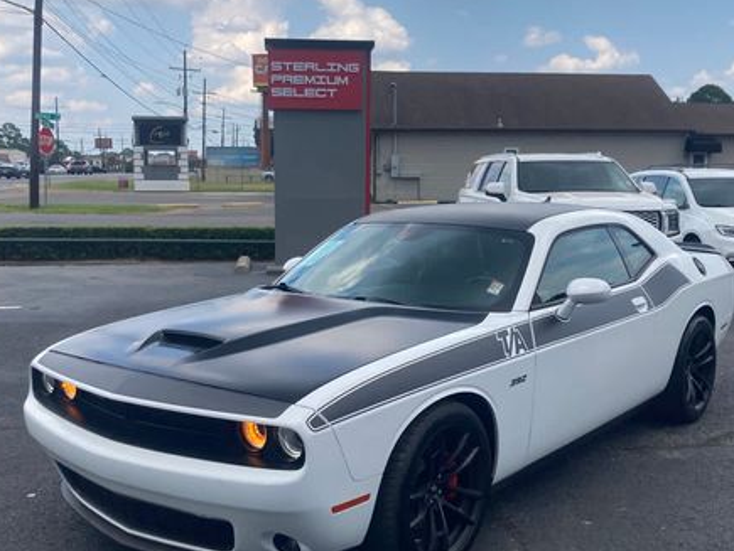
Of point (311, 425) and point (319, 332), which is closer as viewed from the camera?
point (311, 425)

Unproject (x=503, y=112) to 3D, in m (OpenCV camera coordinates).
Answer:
(6.12, -7.33, 40.63)

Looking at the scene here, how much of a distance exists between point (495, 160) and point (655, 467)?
352 inches

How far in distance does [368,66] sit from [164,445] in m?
11.8

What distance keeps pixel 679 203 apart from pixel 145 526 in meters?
11.3

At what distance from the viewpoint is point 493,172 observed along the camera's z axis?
13.5 metres

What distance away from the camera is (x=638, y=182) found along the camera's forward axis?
14091 mm

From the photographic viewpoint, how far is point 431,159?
39.9 metres

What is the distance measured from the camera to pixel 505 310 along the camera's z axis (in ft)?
14.2

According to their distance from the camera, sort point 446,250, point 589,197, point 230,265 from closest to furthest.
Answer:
1. point 446,250
2. point 589,197
3. point 230,265

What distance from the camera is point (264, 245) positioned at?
16762mm

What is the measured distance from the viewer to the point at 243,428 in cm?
330

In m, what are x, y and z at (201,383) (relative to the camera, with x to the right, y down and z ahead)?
(-0.63, 0.41, 3.49)

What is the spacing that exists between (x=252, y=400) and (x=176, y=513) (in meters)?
0.56

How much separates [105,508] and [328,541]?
1065mm

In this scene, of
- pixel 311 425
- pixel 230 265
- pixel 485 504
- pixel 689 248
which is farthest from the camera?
pixel 230 265

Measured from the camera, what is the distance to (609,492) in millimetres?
4806

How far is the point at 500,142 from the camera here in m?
40.1

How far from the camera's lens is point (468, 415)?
381 cm

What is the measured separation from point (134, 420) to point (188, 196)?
44.8 meters

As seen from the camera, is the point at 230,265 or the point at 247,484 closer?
the point at 247,484

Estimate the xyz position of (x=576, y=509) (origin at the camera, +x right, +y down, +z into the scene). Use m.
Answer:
(1.06, 1.19, 4.58)

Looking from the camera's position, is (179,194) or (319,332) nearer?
(319,332)
